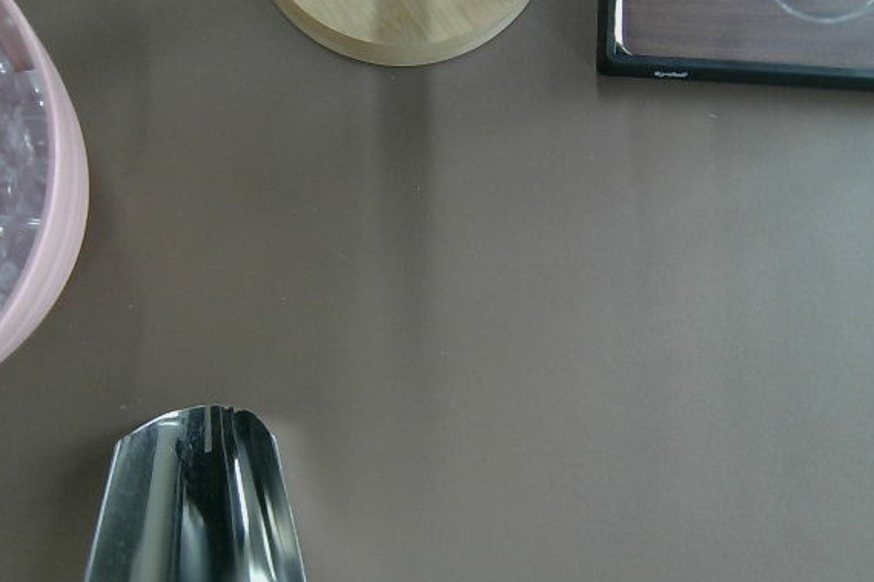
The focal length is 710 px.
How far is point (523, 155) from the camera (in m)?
0.34
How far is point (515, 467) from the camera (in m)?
0.33
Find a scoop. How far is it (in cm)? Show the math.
Pixel: (194, 581)
Endpoints: (96, 535), (295, 535)
Apparent span = 295 - 96 = 199 px
True span ~ 8.4 cm
Distance = focal length * true span / apparent span = 710 * 8.4 / 199 = 30.0 cm
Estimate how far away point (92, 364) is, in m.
0.33
